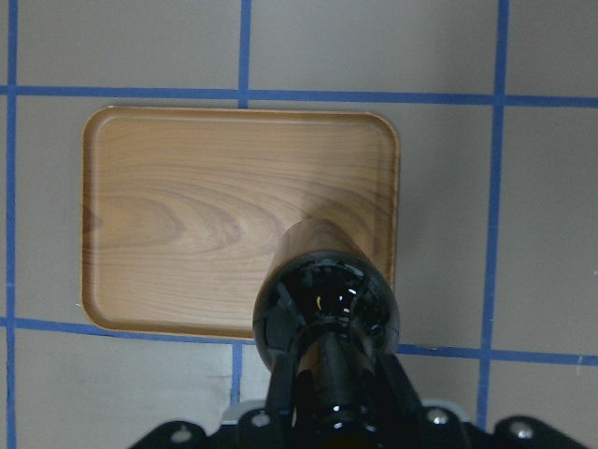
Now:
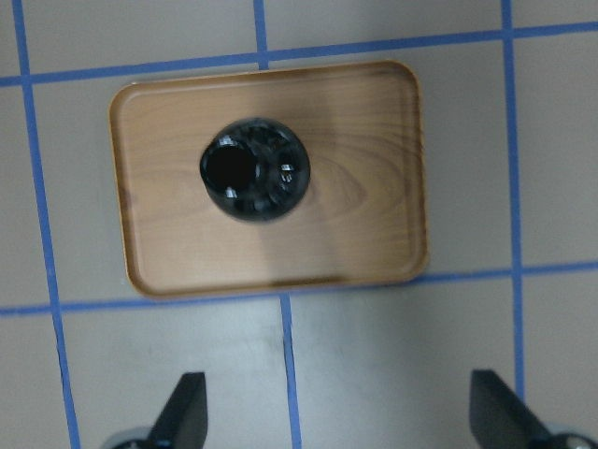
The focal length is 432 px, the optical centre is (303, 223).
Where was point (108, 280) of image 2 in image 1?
[63, 300]
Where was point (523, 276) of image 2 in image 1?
[492, 359]
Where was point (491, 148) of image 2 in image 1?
[470, 217]
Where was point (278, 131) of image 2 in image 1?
moved
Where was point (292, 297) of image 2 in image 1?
[245, 348]
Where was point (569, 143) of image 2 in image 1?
[556, 223]
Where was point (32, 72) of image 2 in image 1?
[18, 83]
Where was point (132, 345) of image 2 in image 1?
[77, 369]
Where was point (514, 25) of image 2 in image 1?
[506, 92]
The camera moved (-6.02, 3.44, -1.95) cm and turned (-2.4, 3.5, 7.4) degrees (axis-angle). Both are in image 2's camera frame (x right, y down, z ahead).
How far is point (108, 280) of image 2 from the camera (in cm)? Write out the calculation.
Same point in image 1: (63, 300)
Lens distortion: small
Corrected for the turn = (63, 300) rotated by (2.4, -3.5, -7.4) degrees = (41, 317)
Shift in x = 41 - 108 = -67 px
Pixels from centre = 41 - 303 = -262 px
Depth = (focal length * move right - pixels from centre * move ahead) / shift = (432 * (-6.02) - (-262) * (-1.95)) / (-67) = (-2600.64 - 510.9) / (-67) = -3111.54 / (-67) = 46.4 cm
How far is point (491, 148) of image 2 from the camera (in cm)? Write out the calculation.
Same point in image 1: (470, 217)
Lens distortion: small
Corrected for the turn = (470, 217) rotated by (2.4, -3.5, -7.4) degrees = (438, 180)
Shift in x = 438 - 491 = -53 px
Pixels from centre = 438 - 303 = 135 px
Depth = (focal length * move right - pixels from centre * move ahead) / shift = (432 * (-6.02) - 135 * (-1.95)) / (-53) = (-2600.64 - (-263.25)) / (-53) = -2337.39 / (-53) = 44.1 cm
